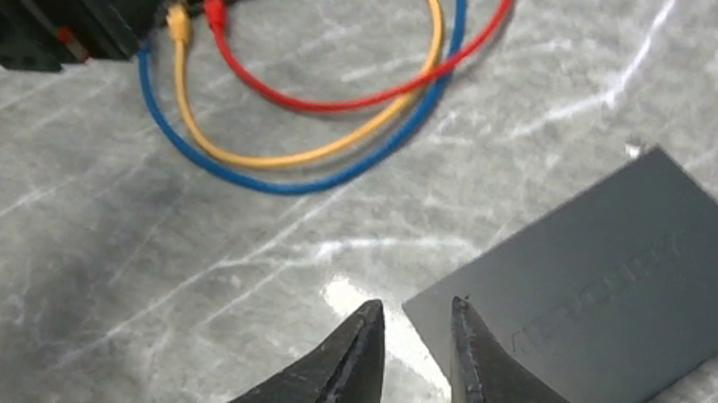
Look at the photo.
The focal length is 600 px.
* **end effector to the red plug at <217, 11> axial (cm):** 32.8
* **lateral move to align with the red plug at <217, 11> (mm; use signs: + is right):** -158
